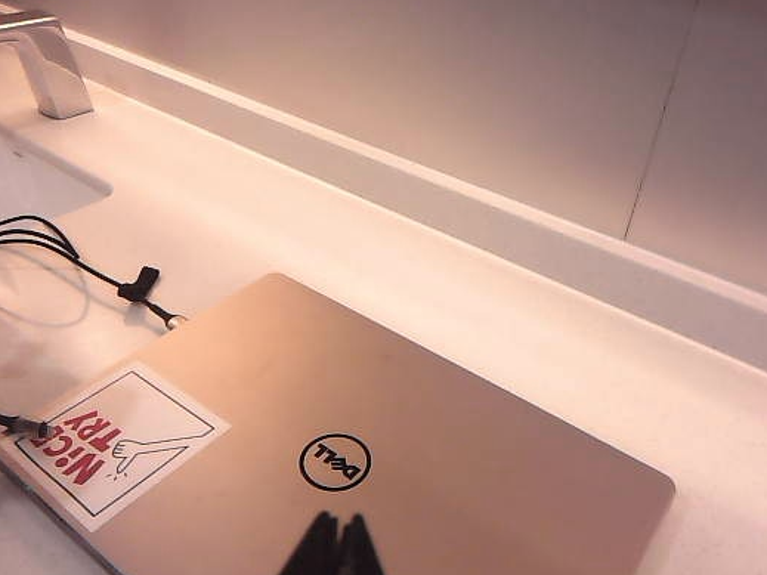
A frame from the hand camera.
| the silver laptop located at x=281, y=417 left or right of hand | Left. |
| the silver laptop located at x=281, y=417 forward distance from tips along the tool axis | 23.9 centimetres. |
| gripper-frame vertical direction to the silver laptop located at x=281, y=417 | Down. |
